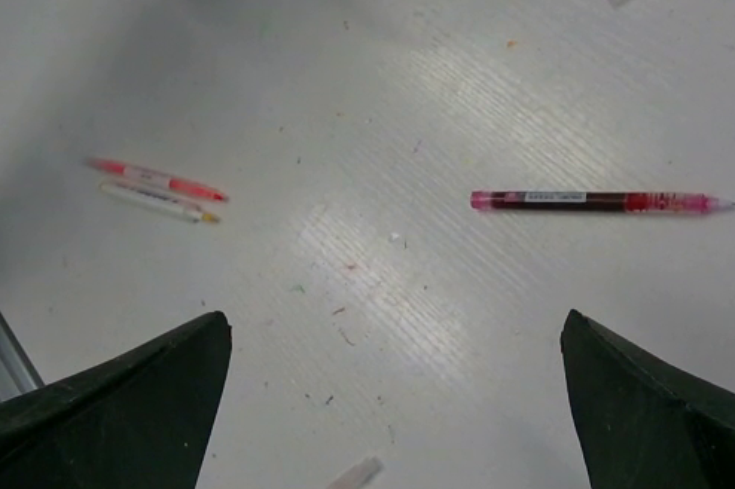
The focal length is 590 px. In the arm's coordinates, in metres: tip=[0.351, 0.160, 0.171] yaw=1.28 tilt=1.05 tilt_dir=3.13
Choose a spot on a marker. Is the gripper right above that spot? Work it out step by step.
Marker: pixel (136, 173)
Where the gripper would land: (543, 327)
Offset right in the picture: about -0.296 m
Offset up in the picture: about 0.110 m
Picture right, in the arm's axes = (cos(yaw), sin(yaw)) = (cos(1.28), sin(1.28)) = (0.287, 0.958)
Picture up, in the arm's axes = (-sin(yaw), cos(yaw)) = (-0.958, 0.287)
Move = offset right * picture right + offset up * picture up = -0.296 * (0.287, 0.958) + 0.110 * (-0.958, 0.287) = (-0.190, -0.252) m
Target = tip + move = (0.351, 0.160) + (-0.190, -0.252) = (0.161, -0.092) m
Length of the move = sqrt((-0.190)^2 + (-0.252)^2) = 0.316 m
Lined up (within 0.02 m)? 0.316 >= 0.02, so no
